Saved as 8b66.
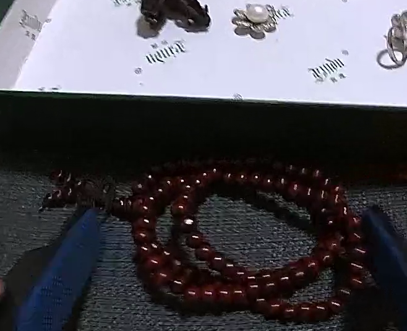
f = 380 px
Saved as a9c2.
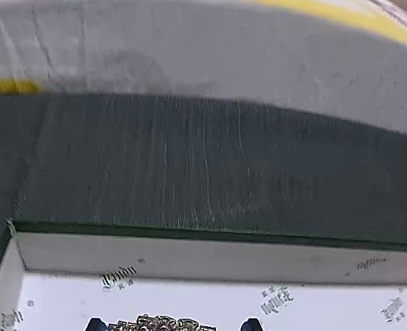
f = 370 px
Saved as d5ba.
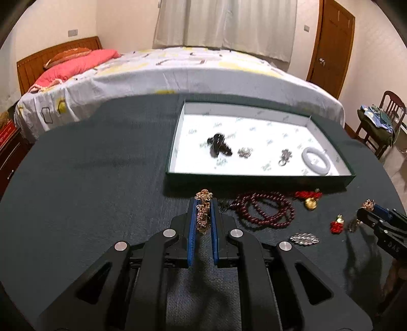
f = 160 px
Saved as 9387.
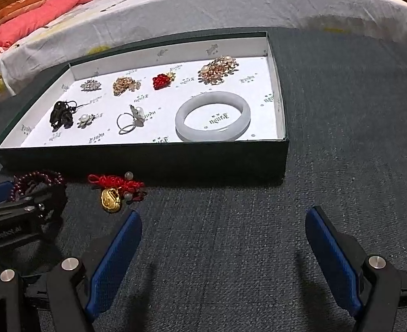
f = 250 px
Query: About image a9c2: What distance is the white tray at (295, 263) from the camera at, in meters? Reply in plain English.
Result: It's roughly 0.170m from the lens.
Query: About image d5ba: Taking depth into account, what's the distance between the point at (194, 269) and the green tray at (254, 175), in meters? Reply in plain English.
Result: It's about 0.120m.
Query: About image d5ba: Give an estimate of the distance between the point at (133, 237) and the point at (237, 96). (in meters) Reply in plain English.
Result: Looks like 0.508m.
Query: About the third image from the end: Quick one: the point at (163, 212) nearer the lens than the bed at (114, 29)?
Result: Yes
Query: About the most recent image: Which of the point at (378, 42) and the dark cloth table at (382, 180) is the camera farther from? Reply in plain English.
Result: It's the point at (378, 42).
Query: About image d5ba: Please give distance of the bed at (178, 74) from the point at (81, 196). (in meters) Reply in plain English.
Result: Looks like 0.483m.
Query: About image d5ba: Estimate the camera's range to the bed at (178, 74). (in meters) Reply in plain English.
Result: The camera is 0.479m from the bed at (178, 74).
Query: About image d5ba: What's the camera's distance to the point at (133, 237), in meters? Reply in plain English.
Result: 0.146m, roughly.
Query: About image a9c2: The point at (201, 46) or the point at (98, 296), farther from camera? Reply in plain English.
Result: The point at (201, 46) sits farther back.
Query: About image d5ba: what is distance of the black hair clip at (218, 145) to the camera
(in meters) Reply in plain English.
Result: The camera is 0.239m from the black hair clip at (218, 145).
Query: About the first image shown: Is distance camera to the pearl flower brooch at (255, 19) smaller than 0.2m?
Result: Yes
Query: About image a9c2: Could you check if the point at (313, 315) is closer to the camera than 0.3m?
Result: Yes
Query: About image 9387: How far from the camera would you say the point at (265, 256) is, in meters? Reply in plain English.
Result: Close to 0.135m.
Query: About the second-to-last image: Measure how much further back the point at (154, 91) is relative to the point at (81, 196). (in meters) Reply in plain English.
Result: The point at (154, 91) is farther by 0.329m.
